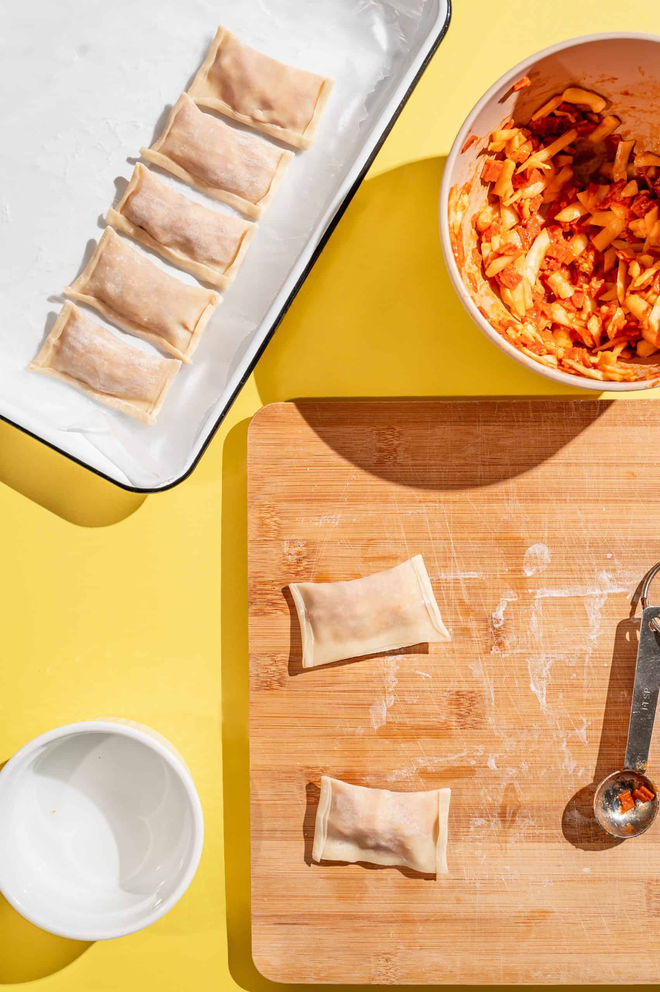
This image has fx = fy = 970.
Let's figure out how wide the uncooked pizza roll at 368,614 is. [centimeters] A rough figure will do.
~4 centimetres.

